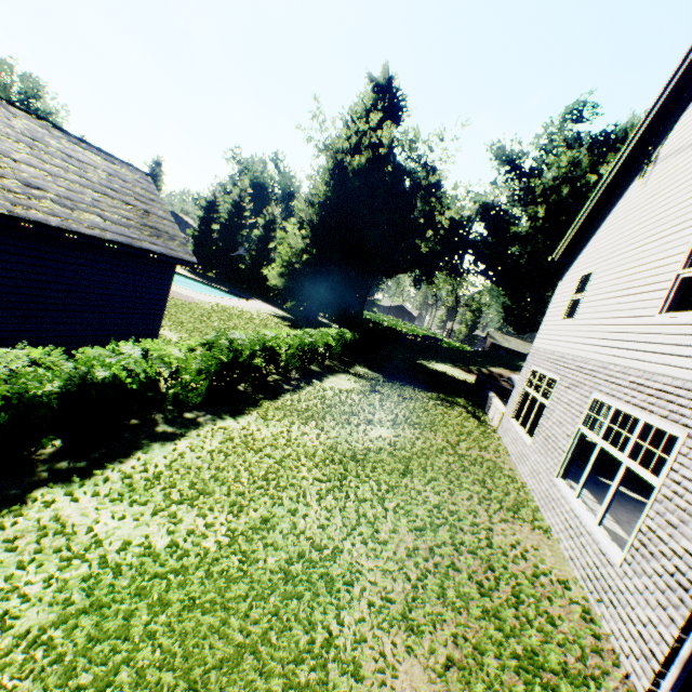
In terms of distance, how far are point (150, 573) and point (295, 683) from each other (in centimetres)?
194

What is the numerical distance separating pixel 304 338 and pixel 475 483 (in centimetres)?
914

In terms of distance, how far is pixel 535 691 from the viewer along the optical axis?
11.2 ft

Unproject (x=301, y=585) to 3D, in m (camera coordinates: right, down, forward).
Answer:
(-0.54, 2.91, 4.20)

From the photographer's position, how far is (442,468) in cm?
802

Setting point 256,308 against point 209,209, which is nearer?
point 256,308

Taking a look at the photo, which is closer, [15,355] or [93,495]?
[93,495]

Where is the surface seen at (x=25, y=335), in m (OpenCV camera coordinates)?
(-7.21, -0.23, 7.78)

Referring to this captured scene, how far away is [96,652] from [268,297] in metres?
47.7

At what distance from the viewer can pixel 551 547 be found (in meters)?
6.23

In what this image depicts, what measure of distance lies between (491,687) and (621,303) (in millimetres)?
7482

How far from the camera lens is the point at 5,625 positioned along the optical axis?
308cm

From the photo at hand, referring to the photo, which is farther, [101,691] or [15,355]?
[15,355]

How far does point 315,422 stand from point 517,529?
5.49 m

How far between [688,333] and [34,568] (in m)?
8.97

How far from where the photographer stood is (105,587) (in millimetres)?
3629

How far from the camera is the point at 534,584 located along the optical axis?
505cm

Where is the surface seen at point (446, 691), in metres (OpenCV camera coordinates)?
(0.99, 3.42, 3.43)

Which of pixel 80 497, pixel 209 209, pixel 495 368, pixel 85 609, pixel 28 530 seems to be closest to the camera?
pixel 85 609

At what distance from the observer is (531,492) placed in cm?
838

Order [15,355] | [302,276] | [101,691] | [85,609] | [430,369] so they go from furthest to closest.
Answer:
[302,276], [430,369], [15,355], [85,609], [101,691]

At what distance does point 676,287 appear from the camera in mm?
5953

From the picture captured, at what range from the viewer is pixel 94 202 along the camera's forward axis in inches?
346
